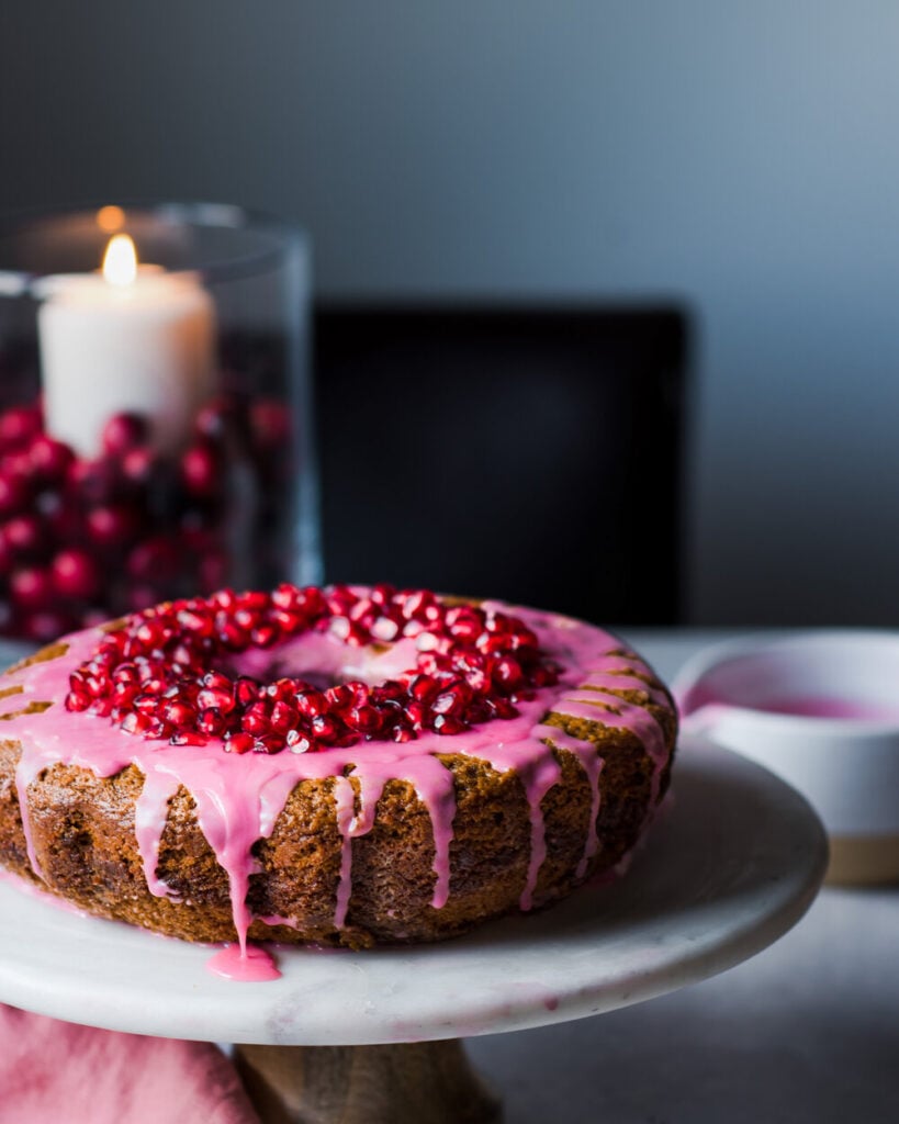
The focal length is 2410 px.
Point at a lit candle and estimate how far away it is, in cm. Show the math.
Pixel: (126, 351)
Edge pixels: (94, 454), (150, 268)
Span in pixels = sqrt((150 - 94)^2 + (454 - 268)^2) = 194 px
True span: about 9.3 cm
Depth = focal length * true span / span in pixels = 2410 * 9.3 / 194 = 115.5 cm
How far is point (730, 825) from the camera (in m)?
0.881
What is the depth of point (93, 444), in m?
1.147
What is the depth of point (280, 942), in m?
0.815
